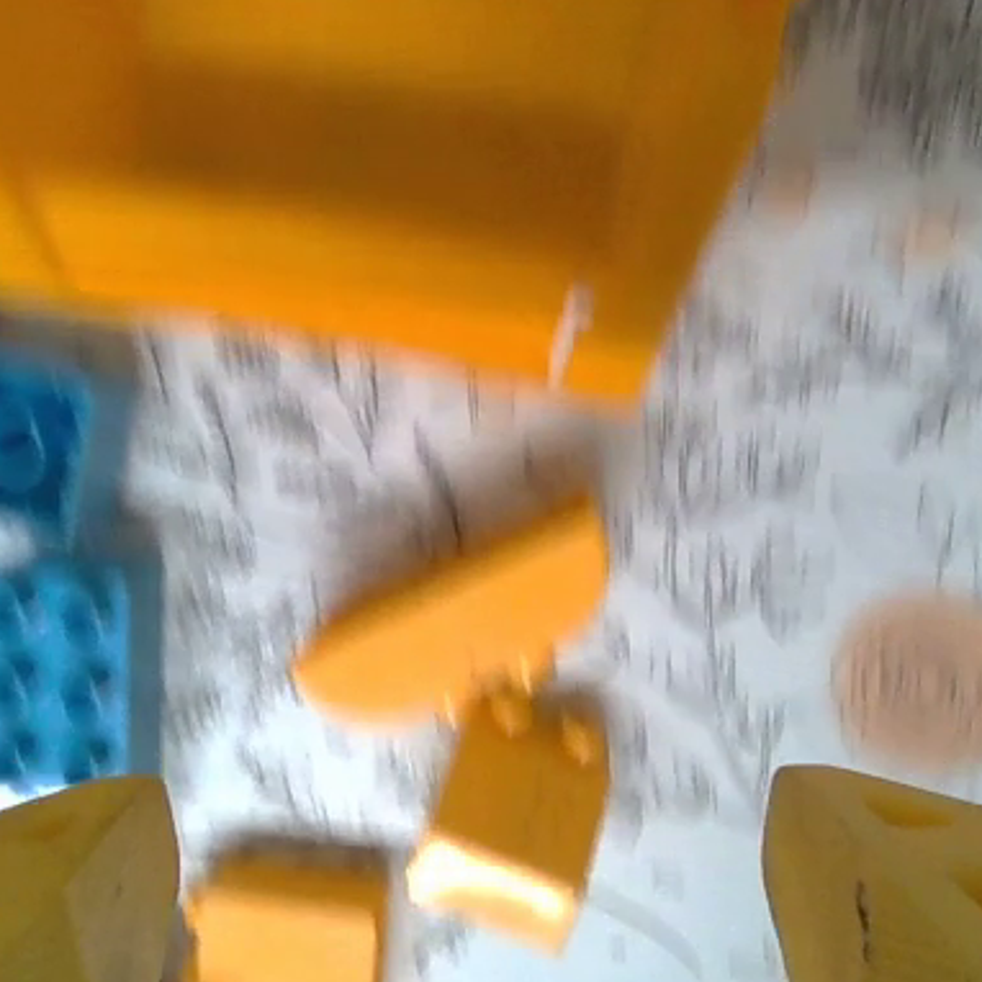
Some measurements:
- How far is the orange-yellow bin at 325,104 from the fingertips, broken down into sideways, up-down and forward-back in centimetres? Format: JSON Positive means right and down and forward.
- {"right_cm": -2.6, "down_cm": -4.7, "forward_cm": 13.9}
